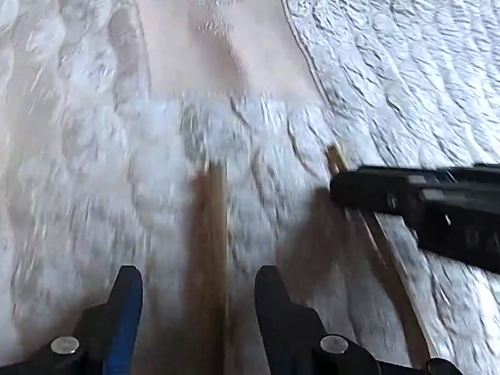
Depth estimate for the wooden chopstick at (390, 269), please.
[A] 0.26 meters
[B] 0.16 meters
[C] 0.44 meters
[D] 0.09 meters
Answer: B
